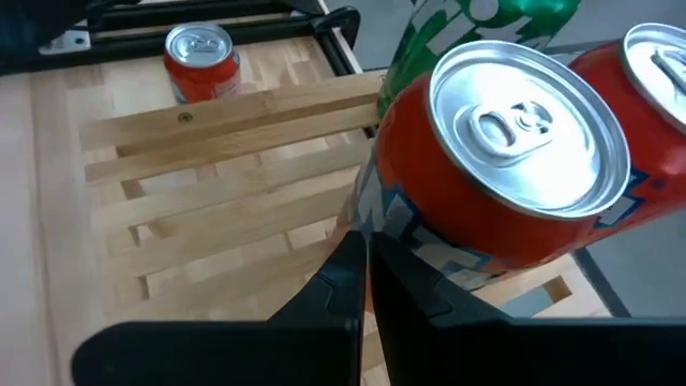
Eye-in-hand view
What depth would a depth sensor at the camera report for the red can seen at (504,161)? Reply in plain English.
About 8.5 cm from the camera.
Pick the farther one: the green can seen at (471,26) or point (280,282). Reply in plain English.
Point (280,282) is farther.
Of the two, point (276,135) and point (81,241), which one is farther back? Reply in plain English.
Farther: point (81,241)
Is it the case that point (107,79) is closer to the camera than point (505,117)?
No
